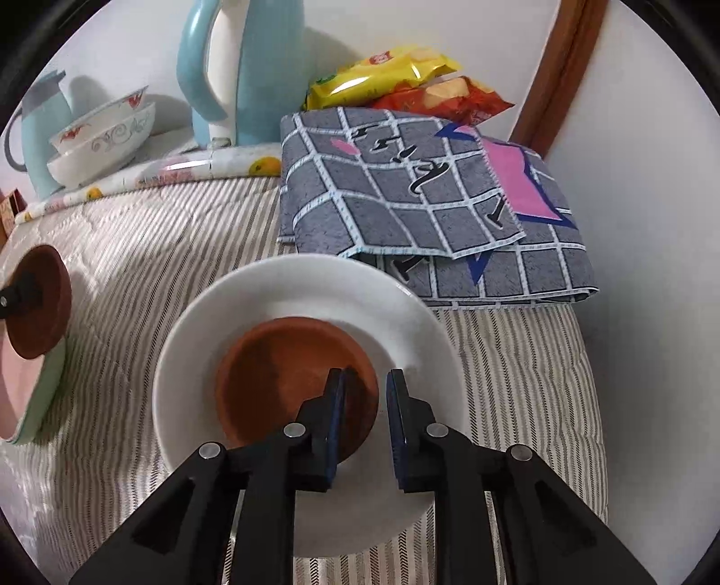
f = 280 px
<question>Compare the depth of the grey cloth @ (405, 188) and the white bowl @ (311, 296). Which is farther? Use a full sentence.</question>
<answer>Between the grey cloth @ (405, 188) and the white bowl @ (311, 296), the one lying at greater depth is the grey cloth.</answer>
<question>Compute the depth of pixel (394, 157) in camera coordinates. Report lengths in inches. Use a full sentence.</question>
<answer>Relative to the camera, pixel (394, 157) sits at a depth of 7.8 in.</answer>
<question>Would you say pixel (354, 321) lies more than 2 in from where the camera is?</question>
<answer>yep</answer>
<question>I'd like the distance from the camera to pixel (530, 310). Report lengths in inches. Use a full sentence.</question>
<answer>Pixel (530, 310) lies at roughly 8.0 in from the camera.</answer>
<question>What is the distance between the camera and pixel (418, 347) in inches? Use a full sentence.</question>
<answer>The estimated depth of pixel (418, 347) from the camera is 4.6 in.</answer>
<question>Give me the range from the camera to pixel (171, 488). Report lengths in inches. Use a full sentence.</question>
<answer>Pixel (171, 488) appears at a camera distance of 1.8 in.</answer>
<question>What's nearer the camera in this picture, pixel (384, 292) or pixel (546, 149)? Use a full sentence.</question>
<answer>Between pixel (384, 292) and pixel (546, 149), the one that comes first in depth is pixel (384, 292).</answer>
